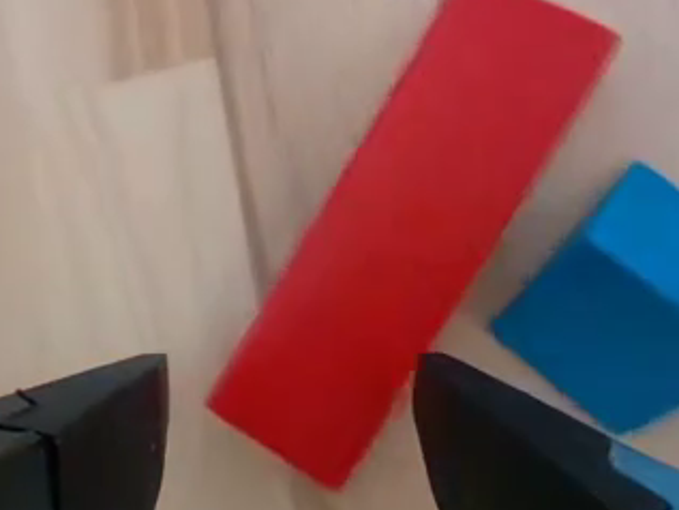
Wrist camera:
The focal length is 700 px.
From the camera, how far is the blue cube at pixel (x=639, y=303)?
1) 0.114 meters 2) 0.179 meters

1

Range to point (x=108, y=217)?
1) 0.138 meters 2) 0.039 meters 3) 0.073 meters

1

Point (x=542, y=71) is how far from the camera?
1) 0.210 meters 2) 0.121 meters

2

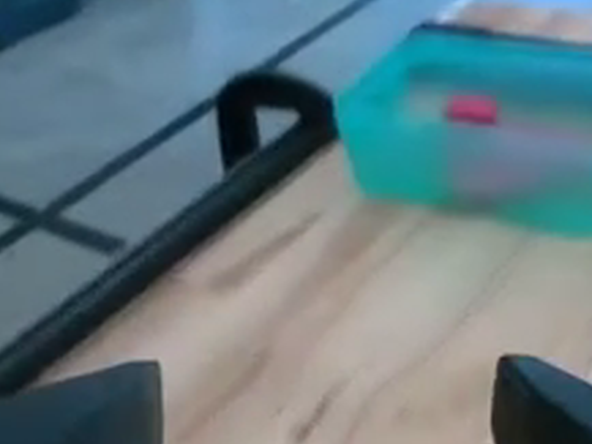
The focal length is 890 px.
From the camera, how far is the teal bin at pixel (x=508, y=156)?
1) 0.533 meters 2) 0.212 meters 3) 0.845 meters 4) 0.337 meters

1

Range to point (x=28, y=69)?
1) 9.594 meters 2) 3.337 meters 3) 4.745 meters 4) 6.748 meters

2

Point (x=361, y=189) is how far from the camera?
1) 0.908 meters 2) 0.399 meters 3) 1.369 meters 4) 0.602 meters

4

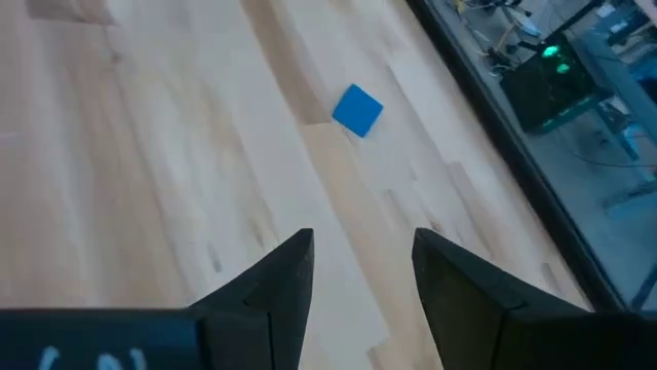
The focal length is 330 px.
From the camera, how far is point (x=428, y=38)?
1) 0.235 meters 2) 0.395 meters

2

Range to the small blue block at pixel (x=358, y=109)?
1) 0.139 meters 2) 0.074 meters 3) 0.259 meters

3

Point (x=280, y=272) is how far from the camera?
1) 0.073 meters 2) 0.040 meters

1

